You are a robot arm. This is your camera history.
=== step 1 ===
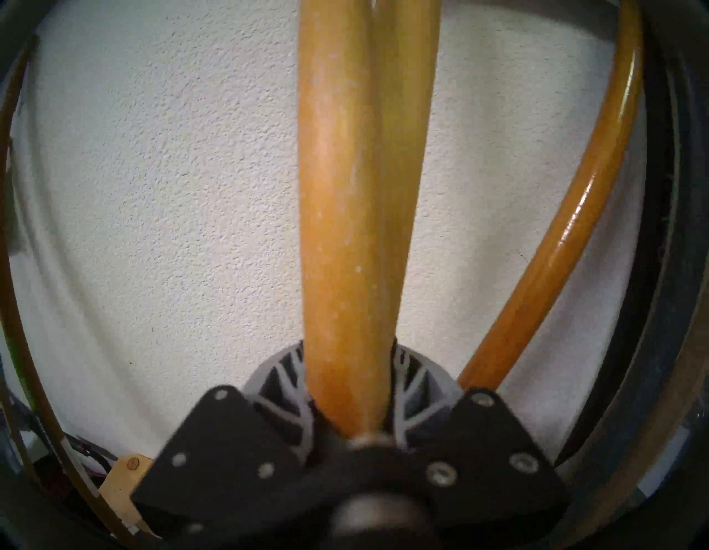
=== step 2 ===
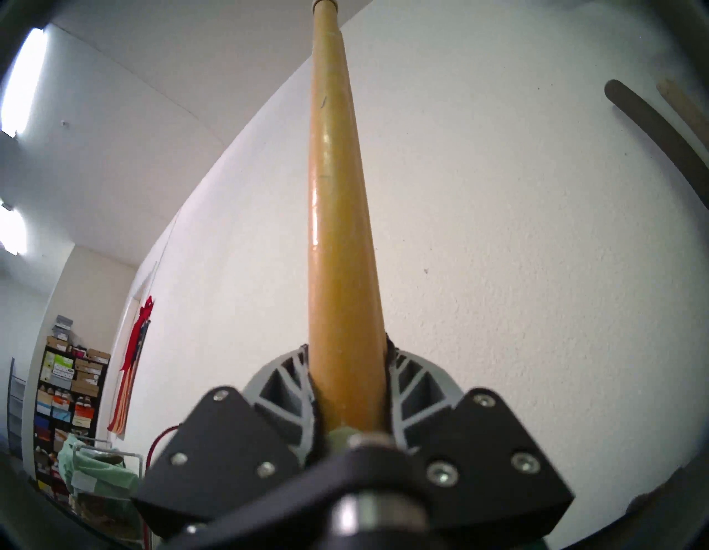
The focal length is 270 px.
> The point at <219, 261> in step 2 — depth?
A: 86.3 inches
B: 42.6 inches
B
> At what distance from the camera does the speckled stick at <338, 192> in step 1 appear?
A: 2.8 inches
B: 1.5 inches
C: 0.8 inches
A
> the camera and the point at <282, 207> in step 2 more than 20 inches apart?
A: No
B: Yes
B
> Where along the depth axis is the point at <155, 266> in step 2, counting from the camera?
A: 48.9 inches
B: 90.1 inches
B
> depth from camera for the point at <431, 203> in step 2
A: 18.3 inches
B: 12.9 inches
A
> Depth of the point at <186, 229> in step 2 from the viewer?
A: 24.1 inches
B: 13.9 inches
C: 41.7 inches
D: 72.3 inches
D
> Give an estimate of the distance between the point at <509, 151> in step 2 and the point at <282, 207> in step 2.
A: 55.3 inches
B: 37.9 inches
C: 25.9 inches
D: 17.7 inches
C
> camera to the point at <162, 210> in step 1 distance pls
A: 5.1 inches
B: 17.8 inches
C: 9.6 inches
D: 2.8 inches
C
